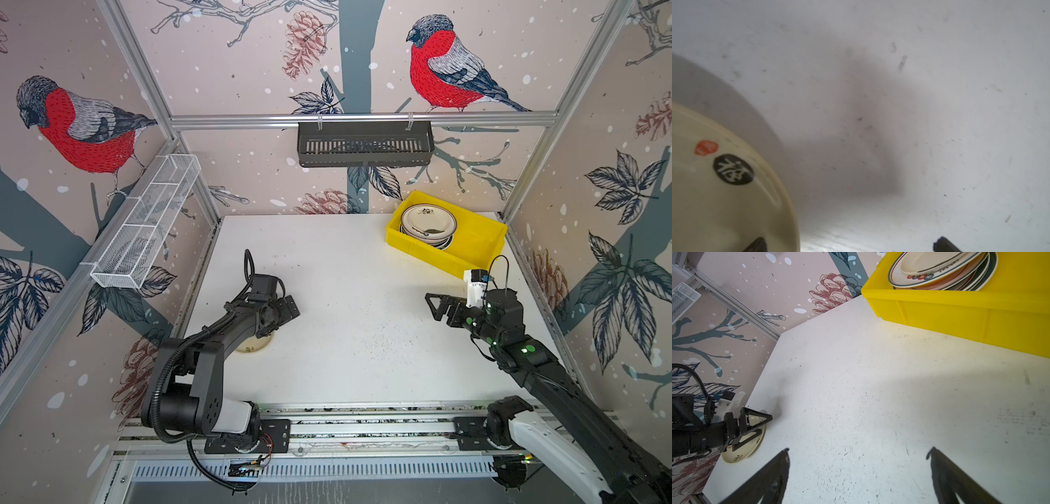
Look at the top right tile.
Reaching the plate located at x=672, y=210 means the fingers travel 8.6 centimeters to the left, 2.5 centimeters up and 0.1 centimeters back.
